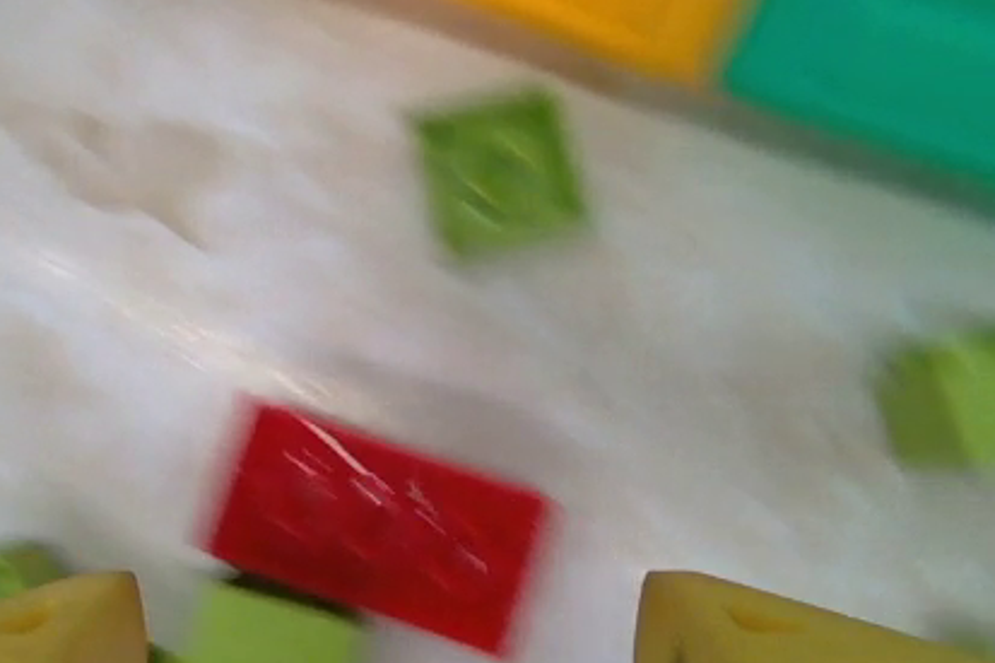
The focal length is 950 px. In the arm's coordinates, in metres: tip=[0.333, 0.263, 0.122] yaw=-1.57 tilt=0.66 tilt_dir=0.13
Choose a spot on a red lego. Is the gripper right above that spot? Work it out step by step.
Red lego: pixel (374, 521)
Going straight down, the gripper lands at: (435, 539)
Error right in the picture ~ -0.012 m
Error up in the picture ~ 0.003 m
Picture right, in the arm's axes = (cos(yaw), sin(yaw)) = (cos(-1.57), sin(-1.57)) = (0.001, -1.000)
Picture up, in the arm's axes = (-sin(yaw), cos(yaw)) = (1.000, 0.001)
Move = error right * picture right + error up * picture up = -0.012 * (0.001, -1.000) + 0.003 * (1.000, 0.001) = (0.003, 0.012) m
Goal = tip + move = (0.333, 0.263) + (0.003, 0.012) = (0.336, 0.275) m
Distance to move = sqrt(0.003**2 + 0.012**2) = 0.012 m
Lined up (within 0.02 m)? 0.012 < 0.02, so yes
